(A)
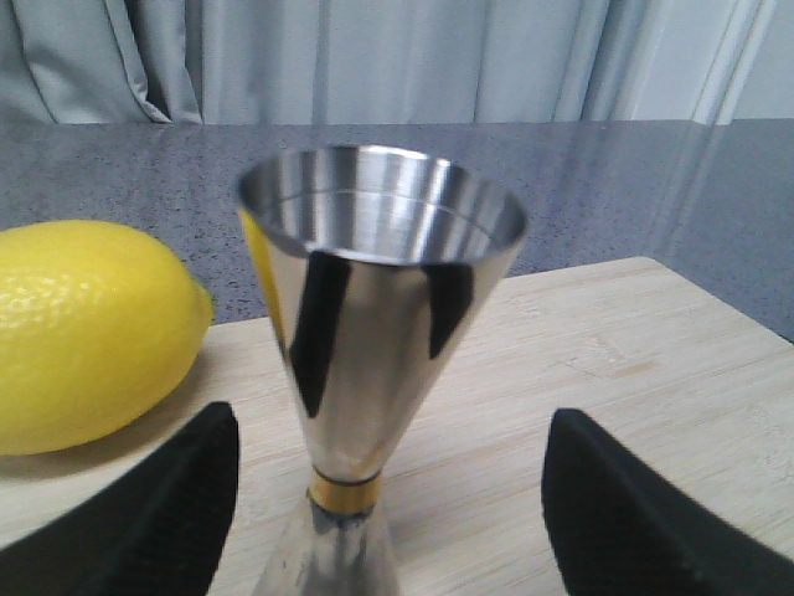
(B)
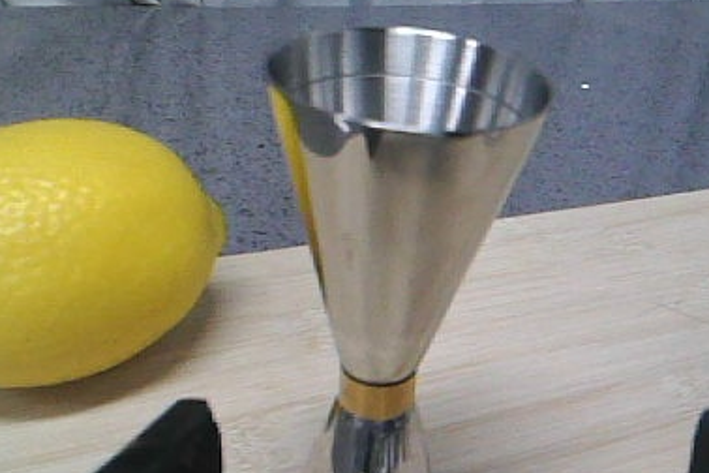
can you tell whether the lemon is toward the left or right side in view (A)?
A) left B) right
A
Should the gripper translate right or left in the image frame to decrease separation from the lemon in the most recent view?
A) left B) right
A
